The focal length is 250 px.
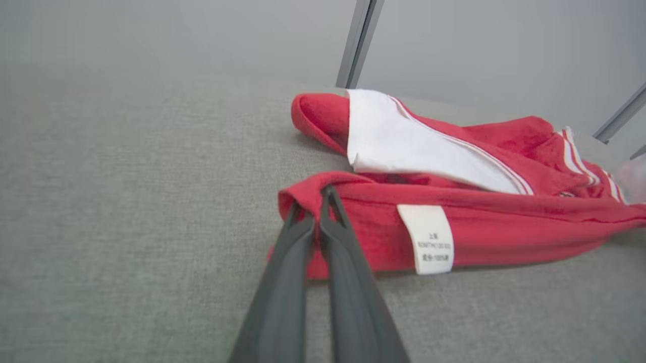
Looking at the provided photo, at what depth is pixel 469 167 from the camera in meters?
0.174

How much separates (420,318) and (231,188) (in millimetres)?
131

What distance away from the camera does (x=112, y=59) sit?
518 millimetres

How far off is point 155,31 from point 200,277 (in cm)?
59.3

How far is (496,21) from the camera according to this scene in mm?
601

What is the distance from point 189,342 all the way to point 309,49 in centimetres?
60.1

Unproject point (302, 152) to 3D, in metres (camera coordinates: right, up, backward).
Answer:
(-0.015, 0.018, -0.199)

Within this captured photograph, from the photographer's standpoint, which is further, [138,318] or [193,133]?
[193,133]

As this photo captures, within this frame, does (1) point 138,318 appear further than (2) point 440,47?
No

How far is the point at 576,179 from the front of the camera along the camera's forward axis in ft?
0.656

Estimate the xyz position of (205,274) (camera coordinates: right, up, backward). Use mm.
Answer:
(-56, -48, -119)

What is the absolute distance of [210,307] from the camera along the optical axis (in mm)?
109

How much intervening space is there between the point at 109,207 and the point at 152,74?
0.192 meters

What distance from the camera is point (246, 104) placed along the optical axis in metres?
0.245

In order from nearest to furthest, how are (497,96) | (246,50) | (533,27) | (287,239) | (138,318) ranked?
(287,239) → (138,318) → (246,50) → (533,27) → (497,96)

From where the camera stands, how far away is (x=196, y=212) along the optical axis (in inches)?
5.57

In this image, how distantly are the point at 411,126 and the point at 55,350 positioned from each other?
24.2cm

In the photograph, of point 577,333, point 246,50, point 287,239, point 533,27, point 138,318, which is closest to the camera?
point 287,239

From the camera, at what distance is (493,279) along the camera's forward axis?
0.148 m

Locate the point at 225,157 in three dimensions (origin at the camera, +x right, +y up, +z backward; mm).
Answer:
(-70, 12, -179)

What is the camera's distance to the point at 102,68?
256 mm

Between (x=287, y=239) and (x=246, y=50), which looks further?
(x=246, y=50)

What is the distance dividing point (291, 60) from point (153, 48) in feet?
0.977
